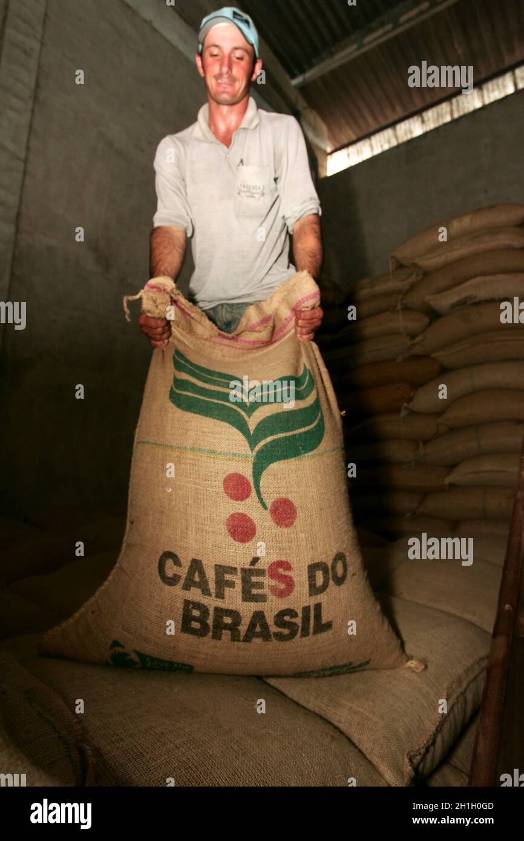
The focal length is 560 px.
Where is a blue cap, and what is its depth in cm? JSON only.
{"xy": [230, 19], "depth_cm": 165.7}
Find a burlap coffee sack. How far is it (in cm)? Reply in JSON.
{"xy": [235, 510], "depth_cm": 119.6}
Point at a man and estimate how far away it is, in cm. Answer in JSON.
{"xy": [235, 191], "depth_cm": 171.6}
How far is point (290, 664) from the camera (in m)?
1.20
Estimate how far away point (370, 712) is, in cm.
117.1
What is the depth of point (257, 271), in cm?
170.1
